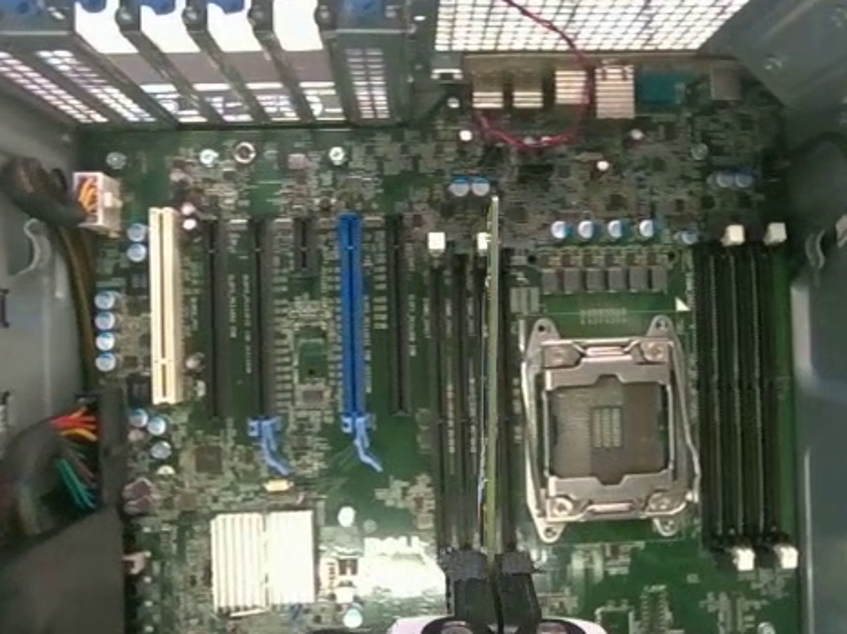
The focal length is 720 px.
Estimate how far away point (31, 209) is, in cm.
26.3
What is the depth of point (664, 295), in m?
0.338
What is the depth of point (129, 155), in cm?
32.6
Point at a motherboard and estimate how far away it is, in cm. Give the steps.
Location: (400, 346)
Edge pixels: (129, 402), (790, 371)
Size in pixels = sqrt((790 - 129)^2 + (402 - 371)^2) = 662 px
Actual size ≈ 30.7 cm
Distance = focal length * actual size / size in pixels = 720 * 30.7 / 662 = 33.4 cm
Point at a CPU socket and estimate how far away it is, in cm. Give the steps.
Location: (609, 449)
Edge pixels: (607, 338), (613, 518)
Size in pixels = sqrt((613 - 607)^2 + (518 - 338)^2) = 180 px
Actual size ≈ 8.3 cm
Distance = focal length * actual size / size in pixels = 720 * 8.3 / 180 = 33.2 cm
